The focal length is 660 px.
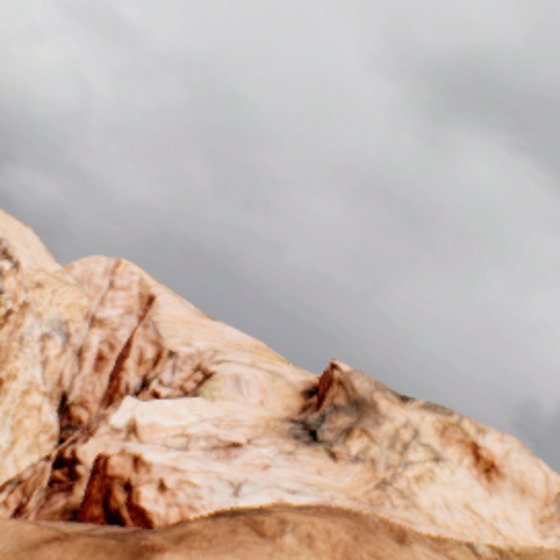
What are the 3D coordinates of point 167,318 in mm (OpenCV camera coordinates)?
(-7581, 2499, 47253)

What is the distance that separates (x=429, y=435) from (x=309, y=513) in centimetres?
3165

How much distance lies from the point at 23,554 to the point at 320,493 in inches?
1008

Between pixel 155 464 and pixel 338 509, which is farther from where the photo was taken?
pixel 155 464

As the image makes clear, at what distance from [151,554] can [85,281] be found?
49.1 m

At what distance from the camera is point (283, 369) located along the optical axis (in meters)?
45.4

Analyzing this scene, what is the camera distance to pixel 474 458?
36718mm

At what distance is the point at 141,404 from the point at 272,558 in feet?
100.0

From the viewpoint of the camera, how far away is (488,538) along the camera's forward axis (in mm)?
30214

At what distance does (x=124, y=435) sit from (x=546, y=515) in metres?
22.8

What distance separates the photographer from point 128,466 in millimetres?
27943

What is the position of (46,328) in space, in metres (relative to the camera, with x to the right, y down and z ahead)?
(-16.17, 3.21, 48.40)

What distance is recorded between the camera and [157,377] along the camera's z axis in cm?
4334

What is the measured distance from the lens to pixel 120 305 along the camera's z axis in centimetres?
5091

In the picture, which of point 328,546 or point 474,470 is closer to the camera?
point 328,546

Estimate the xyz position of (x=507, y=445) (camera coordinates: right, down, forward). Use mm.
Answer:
(13045, 9287, 37130)

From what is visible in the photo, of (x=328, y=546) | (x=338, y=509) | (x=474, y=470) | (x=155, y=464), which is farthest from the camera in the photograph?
(x=474, y=470)

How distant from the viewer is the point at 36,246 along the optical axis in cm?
5544

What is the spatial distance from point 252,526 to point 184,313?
1672 inches

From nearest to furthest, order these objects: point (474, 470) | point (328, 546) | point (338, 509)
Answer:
point (328, 546) < point (338, 509) < point (474, 470)

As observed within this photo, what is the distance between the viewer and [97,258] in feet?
178

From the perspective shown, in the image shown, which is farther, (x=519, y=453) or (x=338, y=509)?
(x=519, y=453)

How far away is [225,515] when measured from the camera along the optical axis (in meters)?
7.62
